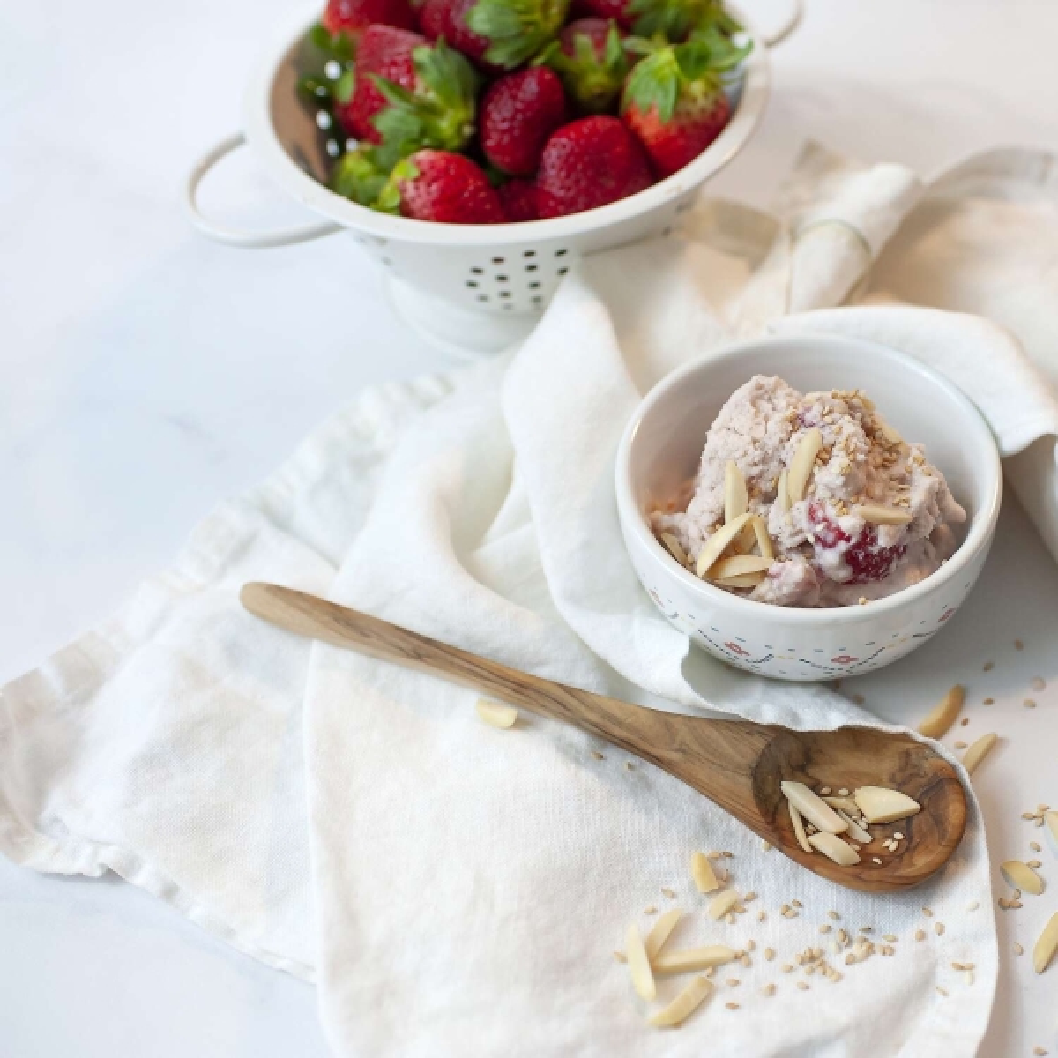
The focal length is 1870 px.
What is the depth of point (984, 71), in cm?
81.1
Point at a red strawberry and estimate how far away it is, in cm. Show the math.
Position in the image: (678, 103)
Edge pixels: (655, 171), (697, 43)
Apparent span = √((697 − 655)² + (171 − 43)²) = 135 px
Real span ≈ 4.7 cm
Depth = focal length × real span / apparent span = 1870 × 4.7 / 135 = 65.1 cm
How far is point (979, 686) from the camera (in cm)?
60.1
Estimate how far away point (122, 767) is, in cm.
59.2
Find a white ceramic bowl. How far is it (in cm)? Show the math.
Position in the image: (790, 628)
Edge pixels: (618, 508), (998, 501)
Apparent span = √((998 − 618)² + (508 − 501)²) = 380 px
Real span ≈ 12.1 cm
Depth = focal length × real span / apparent span = 1870 × 12.1 / 380 = 59.5 cm
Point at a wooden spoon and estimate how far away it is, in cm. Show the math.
Position in the image: (690, 743)
Edge pixels: (245, 595), (960, 838)
Apparent span = √((960 − 245)² + (838 − 595)²) = 755 px
Real span ≈ 23.3 cm
Depth = focal length × real span / apparent span = 1870 × 23.3 / 755 = 57.7 cm
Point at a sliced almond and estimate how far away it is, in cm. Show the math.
Position in the image: (693, 960)
Edge pixels: (653, 965), (734, 953)
Apparent span = √((734 − 653)² + (965 − 953)²) = 82 px
Real span ≈ 2.4 cm
Depth = focal length × real span / apparent span = 1870 × 2.4 / 82 = 54.7 cm
